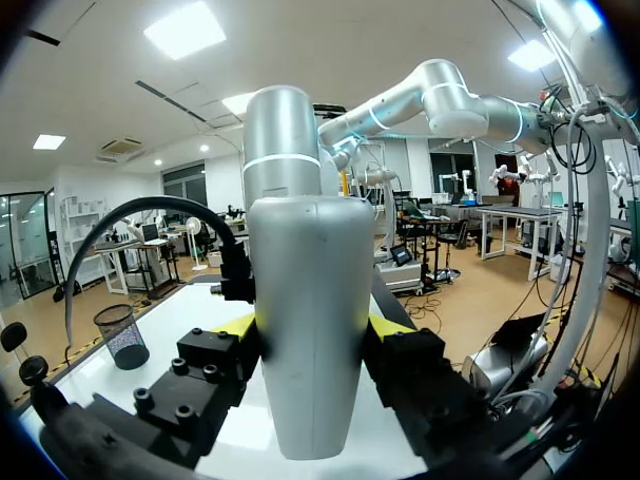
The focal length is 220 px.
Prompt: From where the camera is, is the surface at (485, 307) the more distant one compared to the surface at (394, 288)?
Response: Nope

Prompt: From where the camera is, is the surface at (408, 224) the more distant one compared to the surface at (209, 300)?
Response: Yep

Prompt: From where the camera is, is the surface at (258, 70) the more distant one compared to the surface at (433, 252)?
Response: Nope

